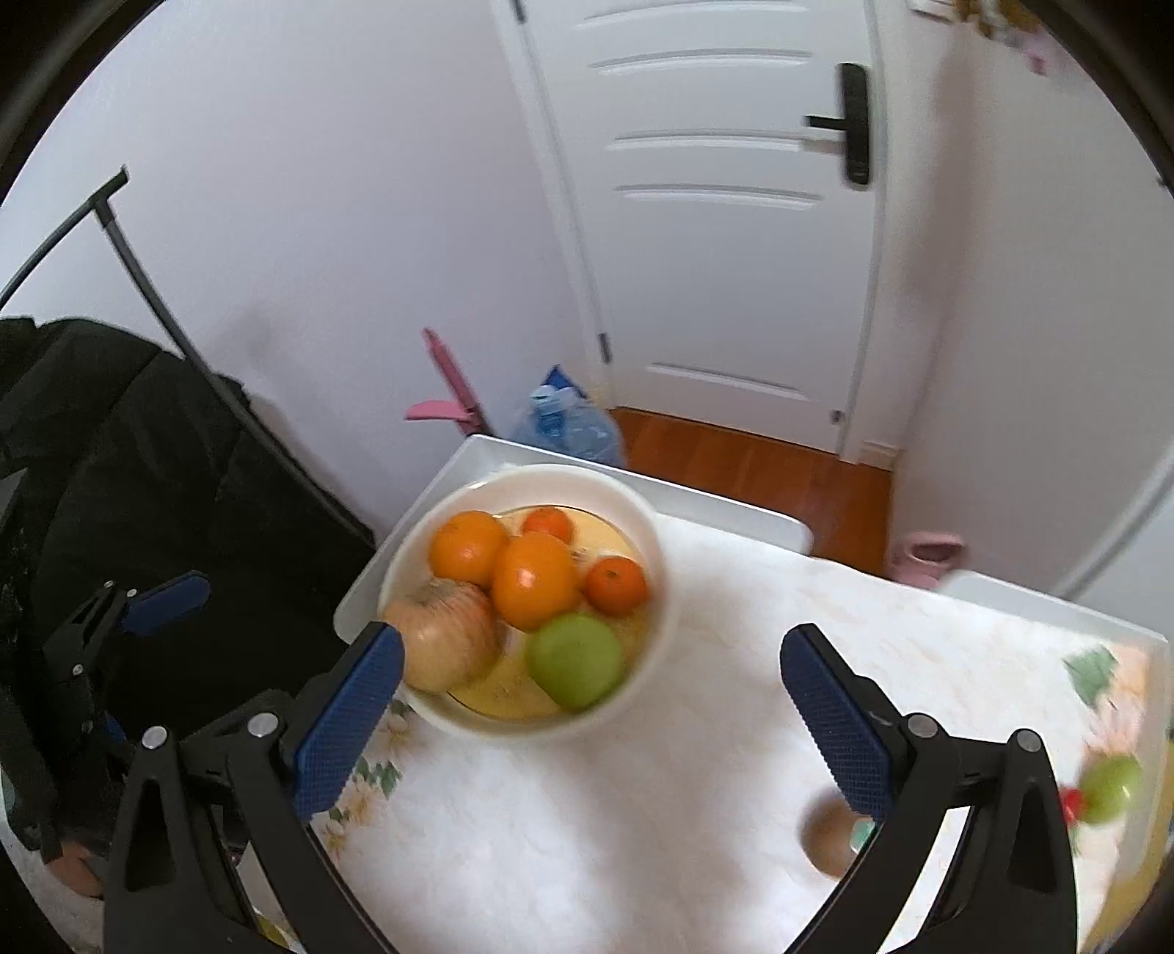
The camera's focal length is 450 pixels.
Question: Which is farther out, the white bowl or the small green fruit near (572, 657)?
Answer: the white bowl

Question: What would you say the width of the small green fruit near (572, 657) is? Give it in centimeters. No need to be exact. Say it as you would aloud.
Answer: five centimetres

